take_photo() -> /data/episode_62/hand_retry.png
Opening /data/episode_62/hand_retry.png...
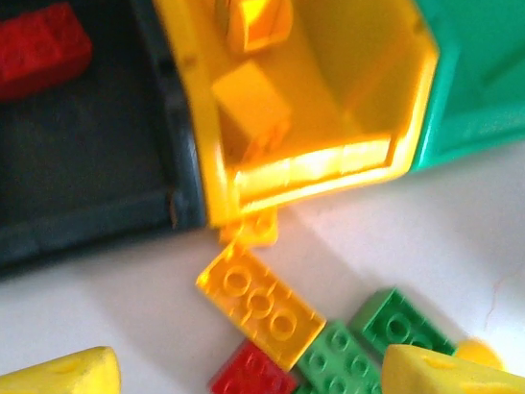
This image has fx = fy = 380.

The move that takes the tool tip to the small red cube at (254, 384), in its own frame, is 0.1 inches to the right, 3.0 inches down and 2.4 inches forward.
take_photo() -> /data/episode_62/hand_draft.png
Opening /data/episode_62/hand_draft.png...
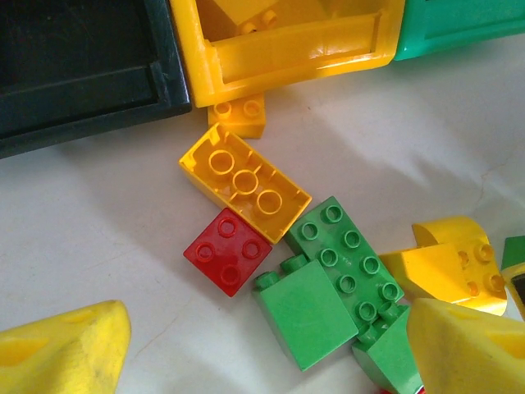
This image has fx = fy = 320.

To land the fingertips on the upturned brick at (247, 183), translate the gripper 0.4 inches to the left, 0.2 inches up and 3.3 inches forward.
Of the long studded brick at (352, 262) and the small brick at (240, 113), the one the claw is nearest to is the long studded brick.
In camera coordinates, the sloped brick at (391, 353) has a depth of 5.8 inches.
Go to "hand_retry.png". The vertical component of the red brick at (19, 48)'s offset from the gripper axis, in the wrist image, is 2.8 inches up.
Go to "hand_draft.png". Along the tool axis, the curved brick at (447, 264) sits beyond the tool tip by 2.4 inches.
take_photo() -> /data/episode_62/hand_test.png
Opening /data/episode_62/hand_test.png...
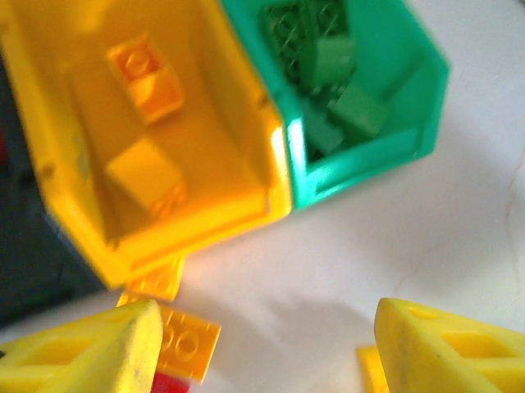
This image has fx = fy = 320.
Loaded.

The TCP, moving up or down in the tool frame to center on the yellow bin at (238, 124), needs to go 0.8 inches up.
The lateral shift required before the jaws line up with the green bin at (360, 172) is 2.6 inches to the right.
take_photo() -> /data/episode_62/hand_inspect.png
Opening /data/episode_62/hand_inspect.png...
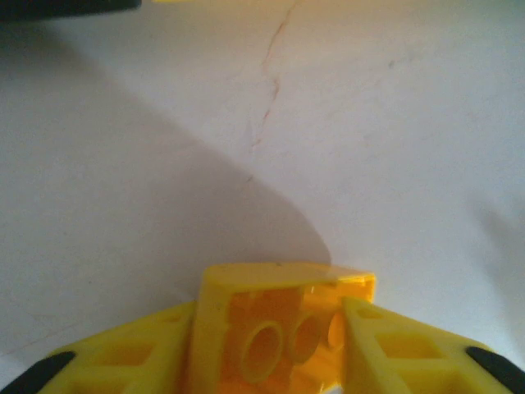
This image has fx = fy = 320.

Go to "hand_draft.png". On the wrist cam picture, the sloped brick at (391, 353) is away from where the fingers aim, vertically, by 2.2 inches down.
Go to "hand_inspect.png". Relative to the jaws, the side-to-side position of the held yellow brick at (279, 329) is 0.1 inches to the right.
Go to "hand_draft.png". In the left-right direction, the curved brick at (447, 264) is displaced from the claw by 3.6 inches to the right.
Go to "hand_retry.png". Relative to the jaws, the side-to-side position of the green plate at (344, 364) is 1.9 inches to the right.
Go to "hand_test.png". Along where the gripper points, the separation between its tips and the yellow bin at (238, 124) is 5.9 inches.
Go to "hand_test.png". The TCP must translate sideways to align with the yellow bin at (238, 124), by 0.8 inches to the left.
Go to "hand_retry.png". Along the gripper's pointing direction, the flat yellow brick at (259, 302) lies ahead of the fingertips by 3.4 inches.
